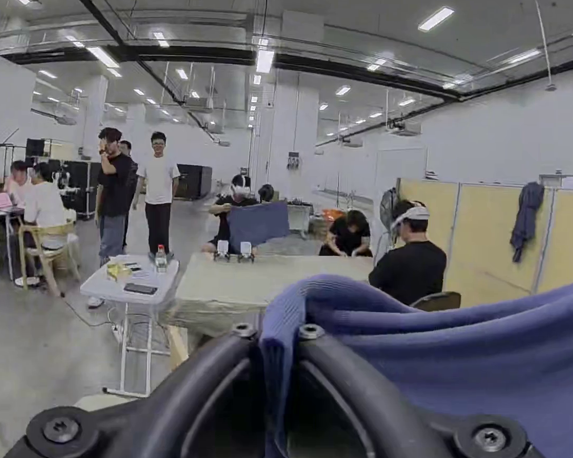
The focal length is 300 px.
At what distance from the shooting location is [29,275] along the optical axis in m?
2.317

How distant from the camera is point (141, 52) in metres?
4.850

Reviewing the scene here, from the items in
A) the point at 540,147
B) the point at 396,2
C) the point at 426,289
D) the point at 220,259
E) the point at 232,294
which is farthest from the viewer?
the point at 540,147

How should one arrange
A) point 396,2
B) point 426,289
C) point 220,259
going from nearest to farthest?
point 426,289 → point 220,259 → point 396,2

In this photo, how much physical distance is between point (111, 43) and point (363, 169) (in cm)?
702.3

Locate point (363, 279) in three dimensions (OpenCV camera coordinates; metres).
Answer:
(0.644, 0.437, 2.485)

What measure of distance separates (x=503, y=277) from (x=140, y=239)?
5.193m

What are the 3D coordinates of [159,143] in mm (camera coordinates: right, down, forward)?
(-1601, -1026, 3423)

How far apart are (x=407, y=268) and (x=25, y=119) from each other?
266.18 inches

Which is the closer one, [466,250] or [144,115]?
[466,250]

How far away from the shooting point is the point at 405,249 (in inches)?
63.30

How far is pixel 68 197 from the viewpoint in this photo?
16.041 ft

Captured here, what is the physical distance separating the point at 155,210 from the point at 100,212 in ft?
3.458

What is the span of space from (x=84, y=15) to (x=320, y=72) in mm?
6124

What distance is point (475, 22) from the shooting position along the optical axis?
15.938 ft

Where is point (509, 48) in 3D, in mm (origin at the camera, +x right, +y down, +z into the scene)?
(5998, -4468, 5436)

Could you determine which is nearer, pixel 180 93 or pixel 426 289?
pixel 426 289

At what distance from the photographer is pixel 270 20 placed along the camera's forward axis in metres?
6.106

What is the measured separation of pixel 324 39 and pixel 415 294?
7.117 meters

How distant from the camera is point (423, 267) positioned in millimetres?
1536

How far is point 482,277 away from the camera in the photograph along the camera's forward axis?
1.962 m

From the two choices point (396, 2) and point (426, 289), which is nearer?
point (426, 289)

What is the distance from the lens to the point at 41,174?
7.442 feet
